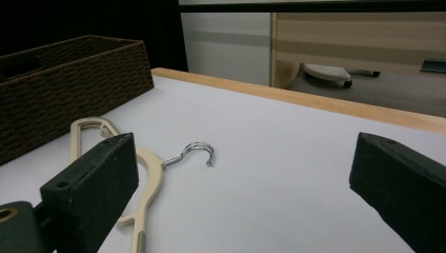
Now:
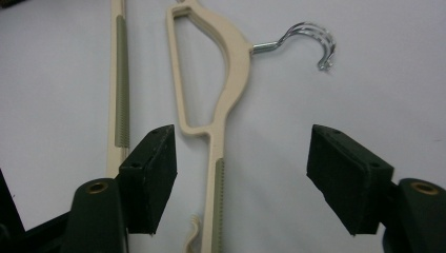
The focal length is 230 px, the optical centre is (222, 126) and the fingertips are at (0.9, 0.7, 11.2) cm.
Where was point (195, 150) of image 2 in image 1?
[126, 234]
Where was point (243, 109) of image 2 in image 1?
[160, 199]
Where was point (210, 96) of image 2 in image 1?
[137, 195]
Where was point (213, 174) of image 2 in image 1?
[137, 244]
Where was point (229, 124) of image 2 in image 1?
[150, 211]
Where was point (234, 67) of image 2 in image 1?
[151, 175]
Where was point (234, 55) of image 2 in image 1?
[151, 168]
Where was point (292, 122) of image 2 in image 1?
[194, 201]
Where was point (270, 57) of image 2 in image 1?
[176, 165]
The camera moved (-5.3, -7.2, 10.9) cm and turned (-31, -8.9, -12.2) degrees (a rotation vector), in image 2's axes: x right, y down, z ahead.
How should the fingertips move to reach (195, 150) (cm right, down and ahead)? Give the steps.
Match in image 1: (126, 234)
Lens distortion: small
Corrected for the turn = (126, 234) rotated by (31, 8.9, 12.2) degrees = (166, 85)
Parallax in y = 85 - 150 = -65 px
Pixels from centre = 85 - 126 = -41 px
Depth = (focal length * move down - pixels from centre * move ahead) / parallax = (230 * (-7.2) - (-41) * 10.9) / (-65) = (-1656 - (-446.9)) / (-65) = -1209.1 / (-65) = 18.6 cm
Right of the camera = (x - centre x) * depth / focal length = (195 - 222) * 18.6 / 230 = -2.2 cm
Down from the camera = (y - centre y) * depth / focal length = (150 - 126) * 18.6 / 230 = 1.9 cm
Offset = (right, down, depth) - fingertips = (-2.2, 1.9, 18.6) - (0.9, 0.7, 11.2) = (-3.1, 1.2, 7.4) cm
Would closing now pinch that exact spot? no
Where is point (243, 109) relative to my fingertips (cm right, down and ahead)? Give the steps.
Match in image 1: (160, 199)
Lens distortion: small
Corrected for the turn = (160, 199) rotated by (31, 8.9, 12.2) degrees = (198, 61)
Parallax in y = 61 - 109 = -48 px
Pixels from centre = 61 - 126 = -65 px
Depth = (focal length * move down - pixels from centre * move ahead) / parallax = (230 * (-7.2) - (-65) * 10.9) / (-48) = (-1656 - (-708.5)) / (-48) = -947.5 / (-48) = 19.7 cm
Right of the camera = (x - centre x) * depth / focal length = (243 - 222) * 19.7 / 230 = 1.8 cm
Down from the camera = (y - centre y) * depth / focal length = (109 - 126) * 19.7 / 230 = -1.5 cm
Offset = (right, down, depth) - fingertips = (1.8, -1.5, 19.7) - (0.9, 0.7, 11.2) = (0.9, -2.2, 8.5) cm
Would closing now pinch that exact spot? no
